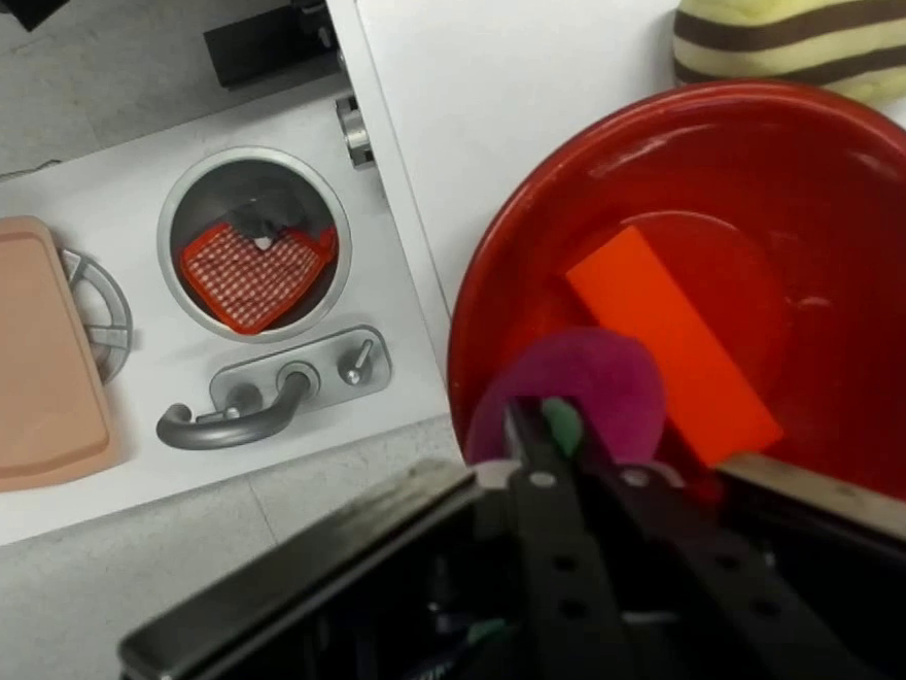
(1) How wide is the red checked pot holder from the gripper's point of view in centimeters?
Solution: approximately 11.1 centimeters
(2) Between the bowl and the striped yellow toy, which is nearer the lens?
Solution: the striped yellow toy
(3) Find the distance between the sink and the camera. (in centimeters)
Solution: approximately 63.9 centimeters
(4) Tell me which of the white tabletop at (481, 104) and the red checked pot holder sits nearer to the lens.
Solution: the white tabletop
